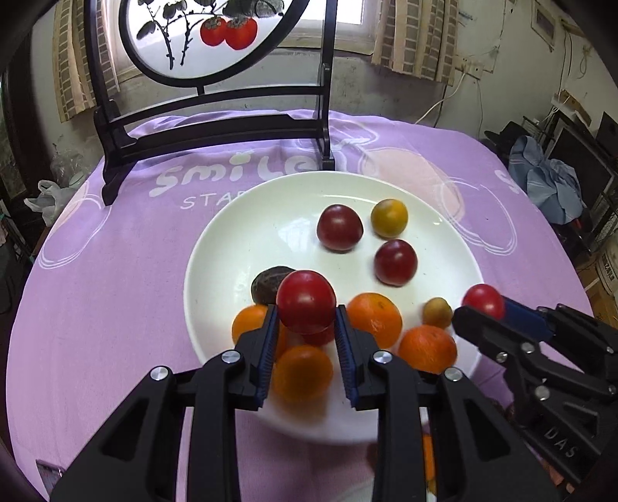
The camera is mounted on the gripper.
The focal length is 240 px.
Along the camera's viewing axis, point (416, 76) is 56.9 centimetres out.
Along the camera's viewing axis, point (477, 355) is 13.1 centimetres out.
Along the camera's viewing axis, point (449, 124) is 86.1 centimetres out.
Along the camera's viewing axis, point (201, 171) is 29.7 centimetres out.
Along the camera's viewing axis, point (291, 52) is 63.8 centimetres out.
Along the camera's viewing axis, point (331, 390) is 14.4 centimetres out.
